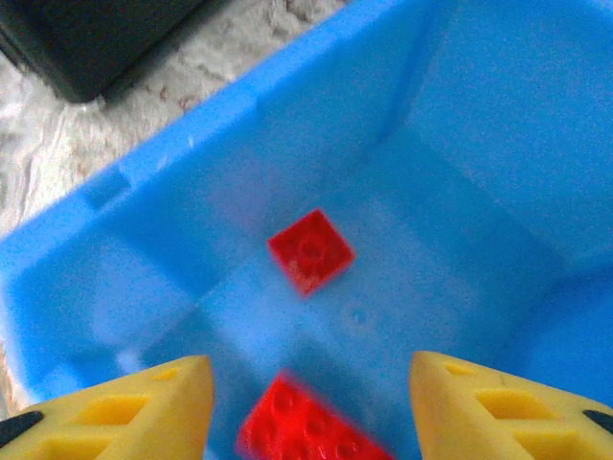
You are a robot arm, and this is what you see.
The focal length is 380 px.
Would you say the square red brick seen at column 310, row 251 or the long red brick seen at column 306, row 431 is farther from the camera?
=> The square red brick sits farther back.
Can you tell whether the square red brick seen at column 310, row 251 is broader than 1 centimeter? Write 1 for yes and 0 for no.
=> 1
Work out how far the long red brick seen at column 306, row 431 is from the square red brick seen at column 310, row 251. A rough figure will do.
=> About 0.08 meters.
